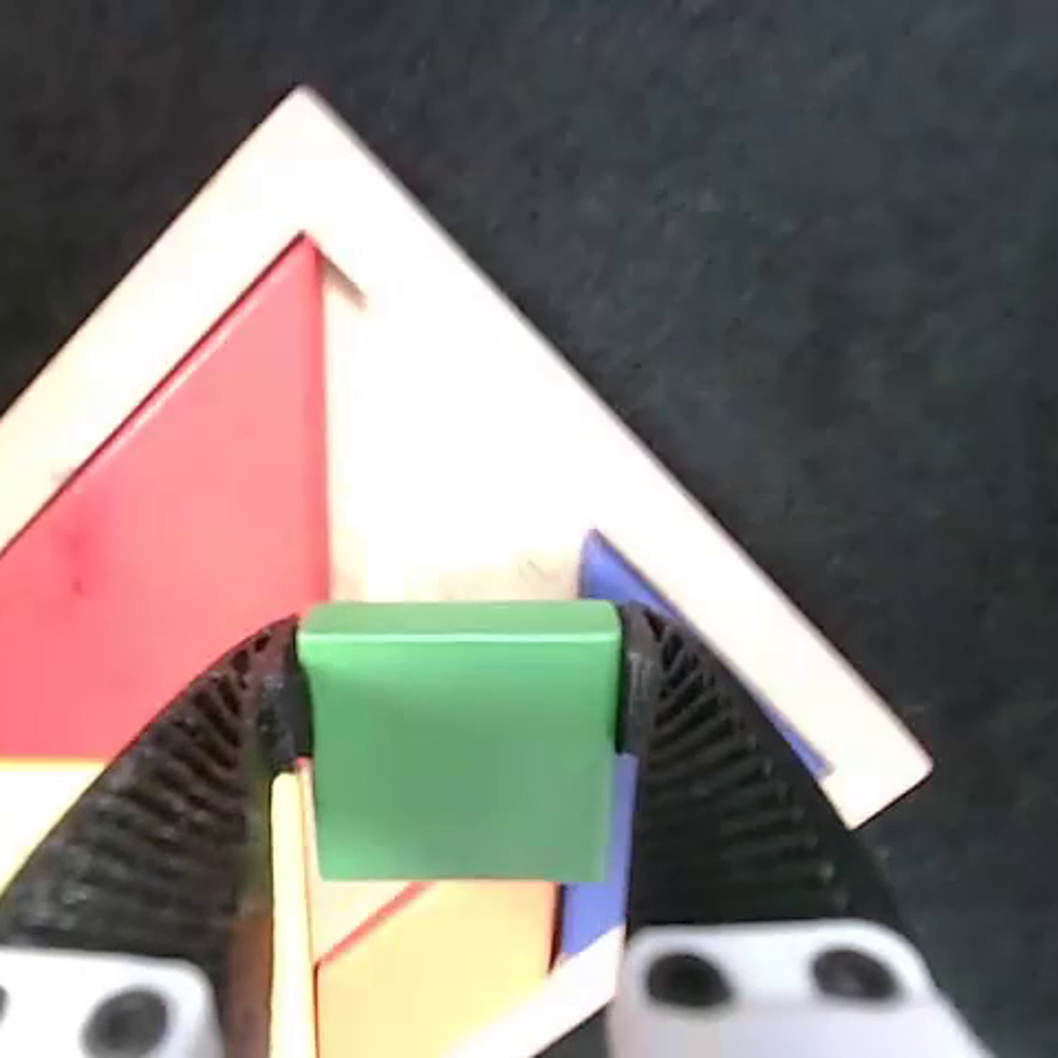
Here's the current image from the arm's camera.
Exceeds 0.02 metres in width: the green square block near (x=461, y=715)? Yes
